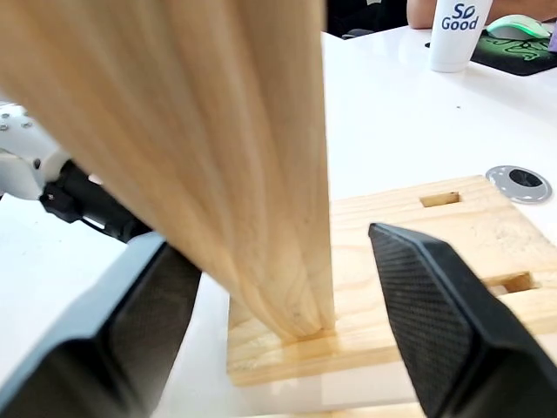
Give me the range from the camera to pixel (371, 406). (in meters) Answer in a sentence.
Pixel (371, 406) lies at roughly 0.157 meters from the camera.
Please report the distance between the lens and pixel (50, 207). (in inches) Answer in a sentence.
Pixel (50, 207) is at a depth of 7.1 inches.
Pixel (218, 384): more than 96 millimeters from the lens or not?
Yes.
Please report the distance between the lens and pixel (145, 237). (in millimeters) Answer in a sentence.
Measured from the camera, pixel (145, 237) is 73 millimeters away.
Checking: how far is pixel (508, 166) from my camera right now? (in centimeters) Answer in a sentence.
From the viewpoint of this photo, pixel (508, 166) is 27.9 centimeters away.
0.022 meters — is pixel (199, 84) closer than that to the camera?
No.
